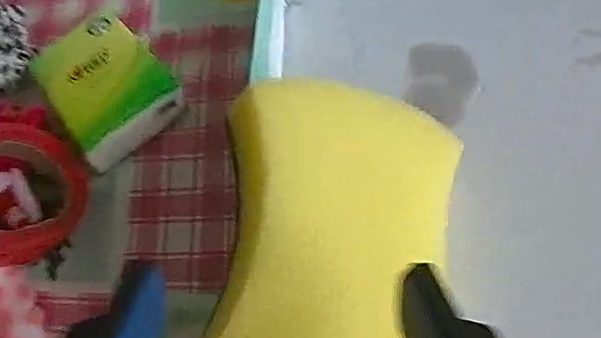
Would a student be correct in claiming the camera is closer to the green tissue pack than to the yellow sponge?

no

Nudge the red tape roll a little leftward in the picture: are the yellow sponge and the red tape roll then further apart or closer together?

further apart

If x increases rightward in the image, is the image x of the green tissue pack minus the image x of the red tape roll negative or positive?

positive

In pixel coordinates with the origin at the top-left and y increasing downward, which has the smaller y value: the yellow sponge or the green tissue pack?

the green tissue pack

After exchanging the two side halves of this picture, would the left half contain the green tissue pack?

no

If a sensor reports each object's distance from the lens in meters, which reading would be higher, the yellow sponge or the green tissue pack?

the green tissue pack

